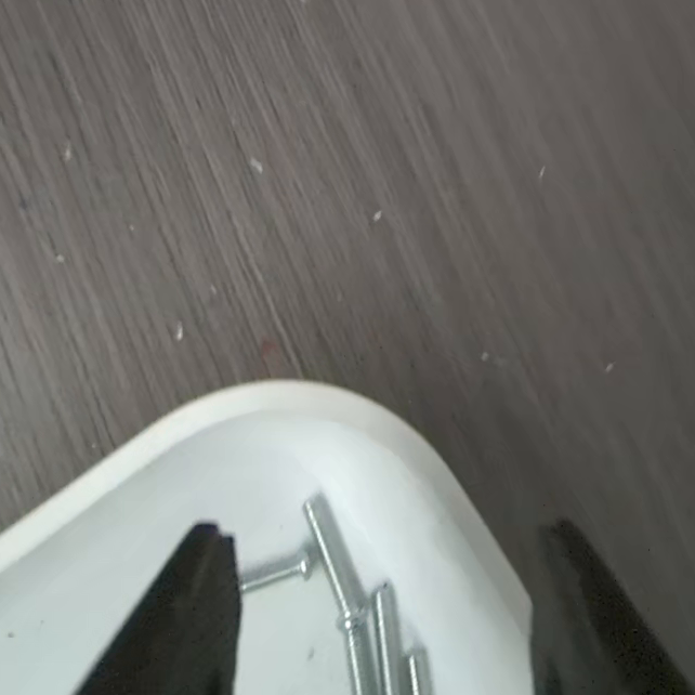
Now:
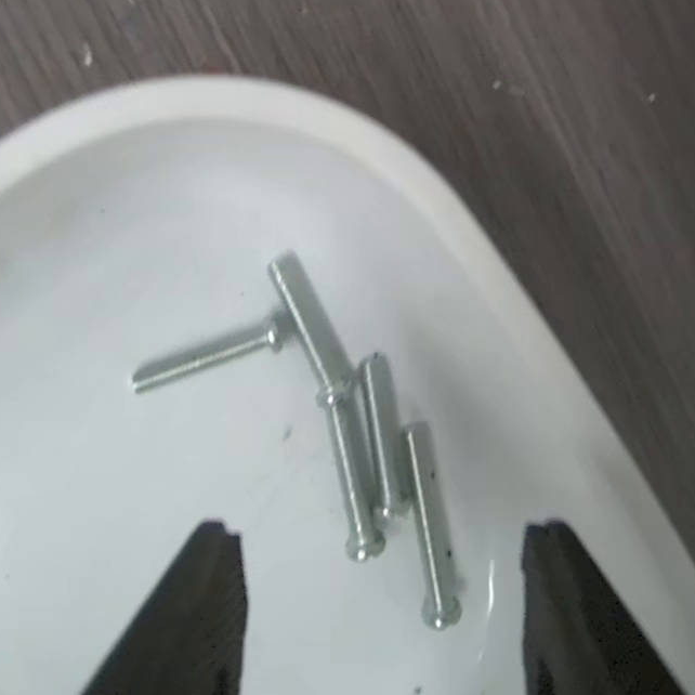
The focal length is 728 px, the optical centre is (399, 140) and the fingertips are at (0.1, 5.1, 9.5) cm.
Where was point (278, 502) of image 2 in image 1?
out of view
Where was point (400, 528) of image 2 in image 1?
out of view
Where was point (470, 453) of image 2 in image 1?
[460, 679]
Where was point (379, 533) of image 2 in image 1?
out of view
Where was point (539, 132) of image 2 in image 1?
[519, 395]
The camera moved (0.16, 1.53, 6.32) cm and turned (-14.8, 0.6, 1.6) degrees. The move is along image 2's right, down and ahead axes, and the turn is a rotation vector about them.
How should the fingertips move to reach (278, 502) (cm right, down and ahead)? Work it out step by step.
Same point in image 1: out of view, so can't triangulate
Depth by eye ≈ 16.6 cm
Right of the camera ≈ -2.8 cm
Down from the camera ≈ 7.7 cm
Offset = (right, down, depth) − fingertips = (-2.8, 7.7, 16.6) − (0.1, 5.1, 9.5) = (-2.9, 2.6, 7.1) cm
Between the fingers? no
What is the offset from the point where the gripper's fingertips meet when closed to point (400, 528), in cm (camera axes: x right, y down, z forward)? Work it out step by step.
Same point in image 1: out of view, so can't triangulate
Depth by eye ≈ 17.4 cm
Right of the camera ≈ 0.0 cm
Down from the camera ≈ 8.7 cm
Offset = (right, down, depth) − fingertips = (0.0, 8.7, 17.4) − (0.1, 5.1, 9.5) = (-0.1, 3.6, 7.9) cm
Between the fingers? no
